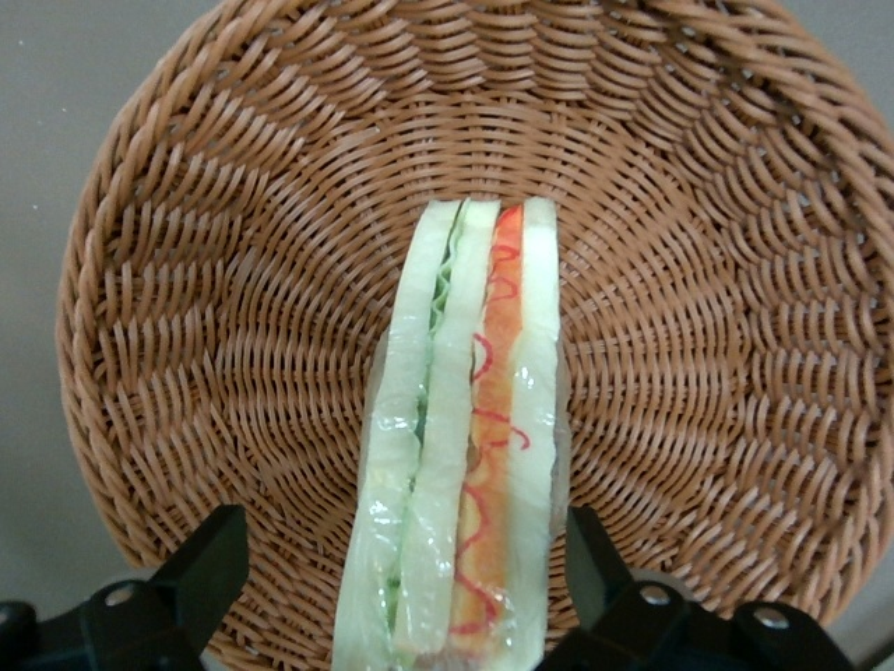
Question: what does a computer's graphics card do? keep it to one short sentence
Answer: it renders the images that are shown on the screen.

Question: distance left right from fingers to the sandwich located at 461,448, in centimeters?
Answer: Right 1.5 cm

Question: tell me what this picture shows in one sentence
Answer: a plastic-wrapped sandwich sits in a round brown woven basket, with two black gripper fingers at the bottom edge.

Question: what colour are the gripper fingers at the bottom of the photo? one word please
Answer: black

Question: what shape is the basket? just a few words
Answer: round, like a bowl

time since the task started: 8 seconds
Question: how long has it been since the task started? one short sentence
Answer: it has been 8 seconds since the task started.

